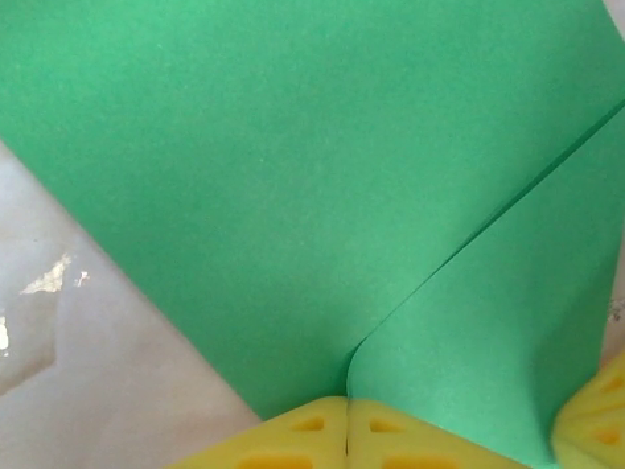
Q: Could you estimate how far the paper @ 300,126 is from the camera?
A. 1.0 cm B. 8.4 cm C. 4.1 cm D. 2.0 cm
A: B. 8.4 cm
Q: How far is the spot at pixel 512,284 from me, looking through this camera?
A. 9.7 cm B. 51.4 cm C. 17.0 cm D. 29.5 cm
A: A. 9.7 cm
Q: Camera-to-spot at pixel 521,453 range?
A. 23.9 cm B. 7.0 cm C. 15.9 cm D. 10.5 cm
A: D. 10.5 cm
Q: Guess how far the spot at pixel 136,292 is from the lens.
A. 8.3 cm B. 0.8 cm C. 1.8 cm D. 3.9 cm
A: A. 8.3 cm
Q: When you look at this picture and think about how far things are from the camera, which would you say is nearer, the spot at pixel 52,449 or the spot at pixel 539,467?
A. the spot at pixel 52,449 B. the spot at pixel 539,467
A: A. the spot at pixel 52,449
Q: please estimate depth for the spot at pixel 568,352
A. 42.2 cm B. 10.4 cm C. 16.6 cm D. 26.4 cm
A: B. 10.4 cm
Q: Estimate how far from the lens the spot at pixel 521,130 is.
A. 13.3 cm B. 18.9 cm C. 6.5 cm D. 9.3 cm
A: D. 9.3 cm
